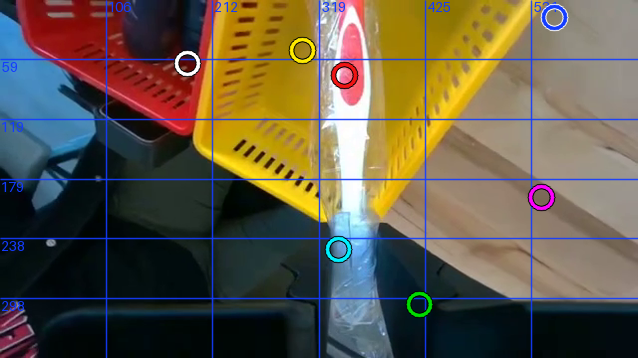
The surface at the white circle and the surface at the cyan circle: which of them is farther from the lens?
surface at the white circle

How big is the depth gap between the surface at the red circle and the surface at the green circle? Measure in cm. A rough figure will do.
3

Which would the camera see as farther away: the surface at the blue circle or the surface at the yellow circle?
surface at the yellow circle

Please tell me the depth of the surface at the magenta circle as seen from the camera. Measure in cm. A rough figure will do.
20

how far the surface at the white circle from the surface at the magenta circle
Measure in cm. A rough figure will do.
24

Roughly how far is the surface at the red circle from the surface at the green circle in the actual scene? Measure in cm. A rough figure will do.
7

